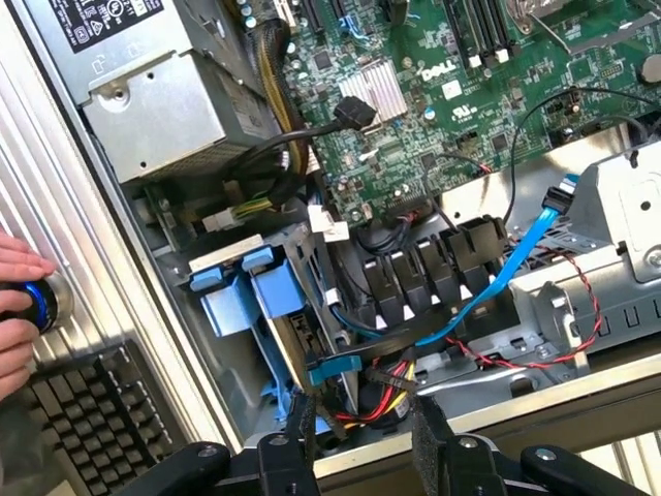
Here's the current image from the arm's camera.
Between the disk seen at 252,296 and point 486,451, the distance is 17.4 cm.
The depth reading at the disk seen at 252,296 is 24.3 cm.
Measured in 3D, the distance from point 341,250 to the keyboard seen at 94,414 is 29.2 cm.
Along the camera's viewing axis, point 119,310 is 41.1 cm out.
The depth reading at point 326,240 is 29.7 cm.
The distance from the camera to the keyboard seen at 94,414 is 39.5 cm.
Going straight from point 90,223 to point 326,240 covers 25.4 cm.
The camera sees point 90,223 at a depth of 39.6 cm.
